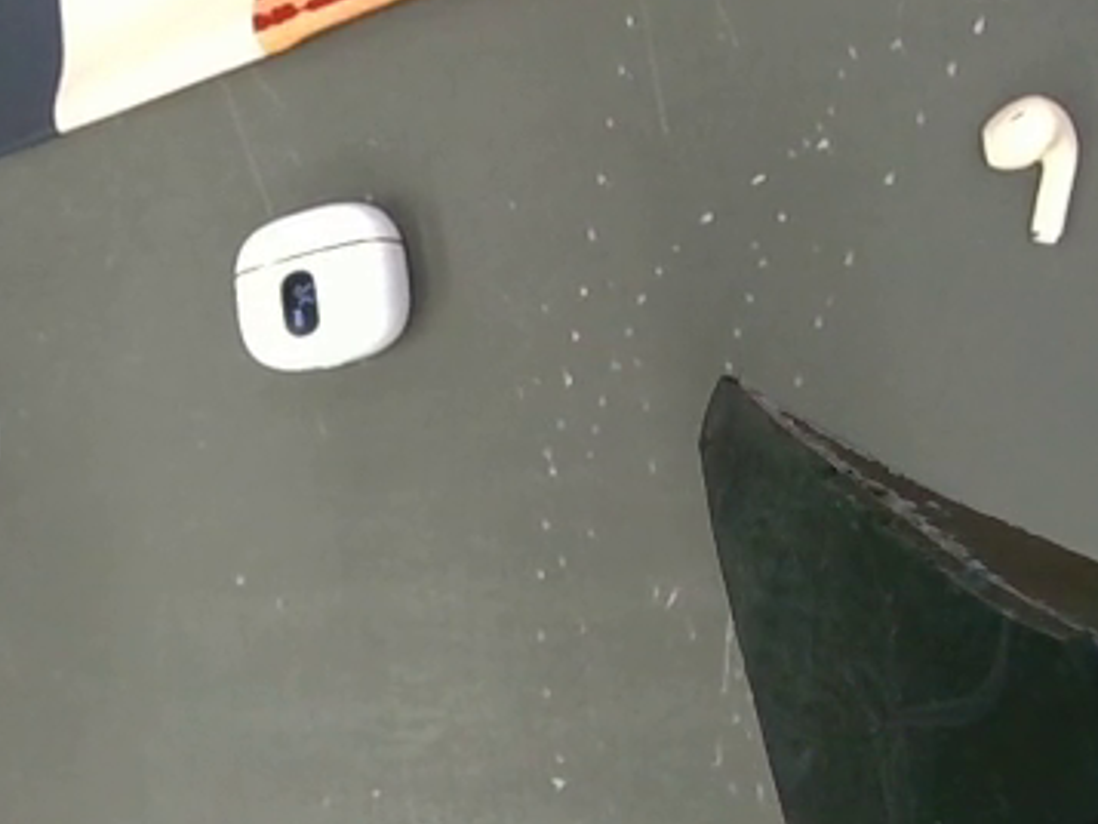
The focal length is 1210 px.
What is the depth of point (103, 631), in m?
0.39
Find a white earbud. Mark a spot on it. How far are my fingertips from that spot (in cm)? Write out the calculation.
Where the fingertips would meet: at (344, 413), depth ~ 14.9 cm
White earbud: at (1028, 133), depth ~ 26.0 cm
Ahead = object depth - fingertip depth = 26.0 - 14.9 = 11.1 cm
Right of the fingertips ~ 14.6 cm
Down from the fingertips ~ -4.5 cm
Total distance = sqrt(ahead**2 + right**2 + down**2) = sqrt(11.1**2 + 14.6**2 + (-4.5)**2) = 18.9 cm
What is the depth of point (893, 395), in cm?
27.7
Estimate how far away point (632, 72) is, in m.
0.32
